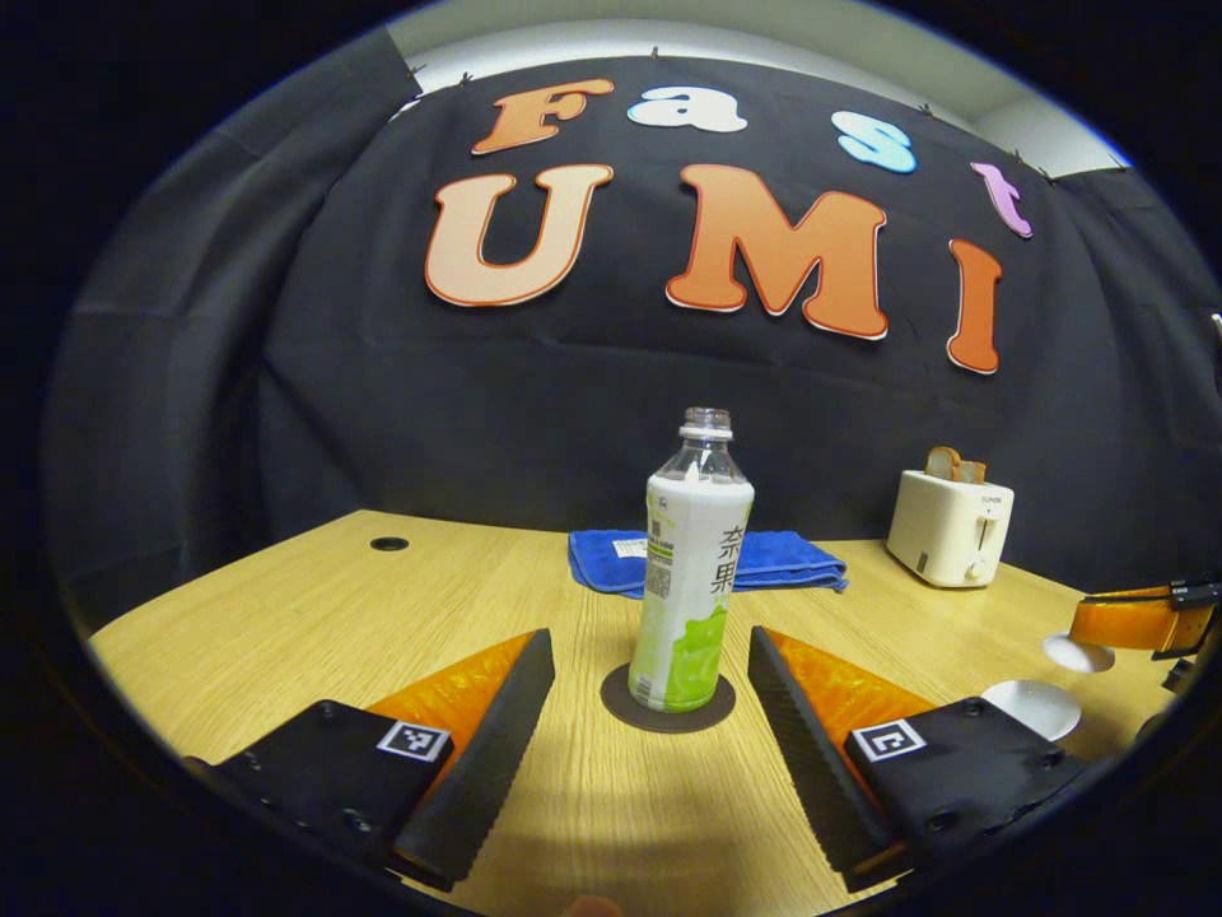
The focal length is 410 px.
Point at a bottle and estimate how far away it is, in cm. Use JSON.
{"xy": [702, 494], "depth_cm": 19.4}
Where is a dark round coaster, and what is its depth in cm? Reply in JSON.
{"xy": [633, 715], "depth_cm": 21.2}
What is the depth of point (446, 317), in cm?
55.4
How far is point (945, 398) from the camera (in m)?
0.592
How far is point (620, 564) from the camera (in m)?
0.463
